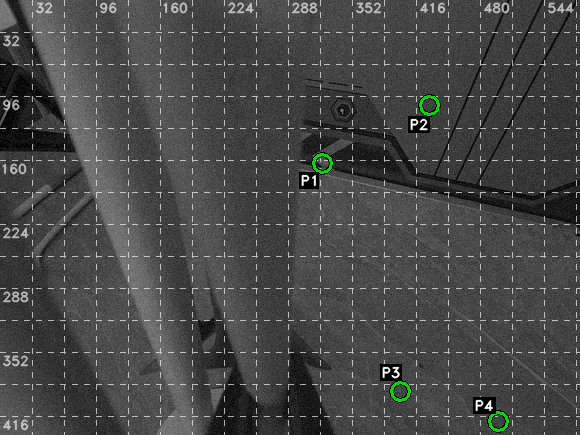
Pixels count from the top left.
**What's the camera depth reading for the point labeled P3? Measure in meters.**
0.358 metres

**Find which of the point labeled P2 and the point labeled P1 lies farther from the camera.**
the point labeled P1

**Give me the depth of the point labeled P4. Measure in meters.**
0.347 metres

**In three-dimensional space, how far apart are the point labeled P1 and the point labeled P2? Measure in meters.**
0.223 metres

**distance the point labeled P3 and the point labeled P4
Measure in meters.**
0.096 metres

